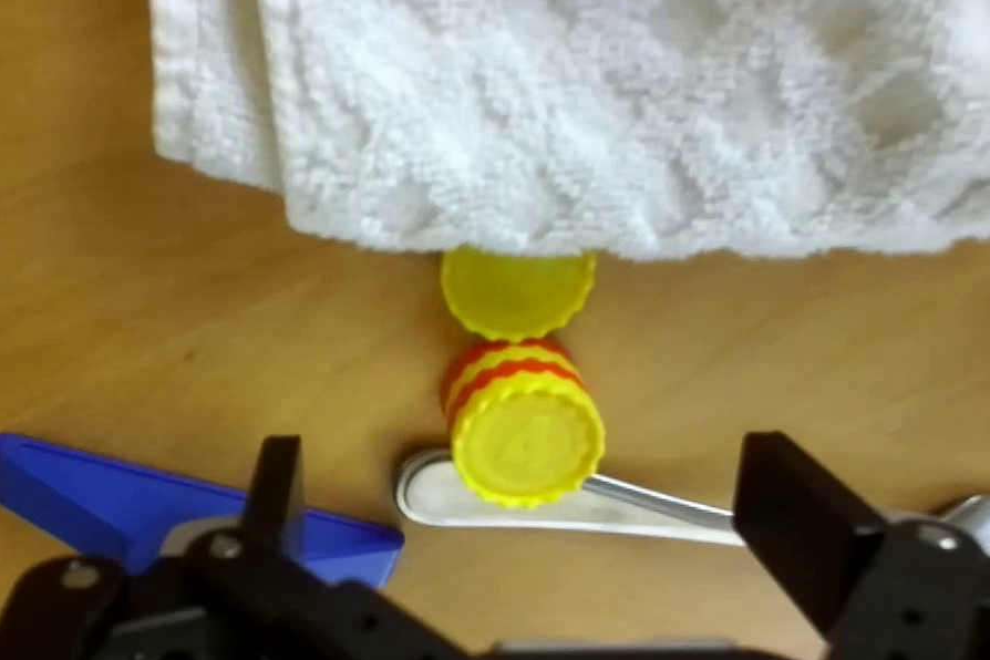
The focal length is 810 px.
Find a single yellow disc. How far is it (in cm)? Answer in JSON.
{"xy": [517, 287], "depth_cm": 16.8}
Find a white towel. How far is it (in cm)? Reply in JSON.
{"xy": [614, 100], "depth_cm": 13.6}
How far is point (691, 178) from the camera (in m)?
0.14
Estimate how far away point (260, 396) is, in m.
0.19
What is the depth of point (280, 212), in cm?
16.4
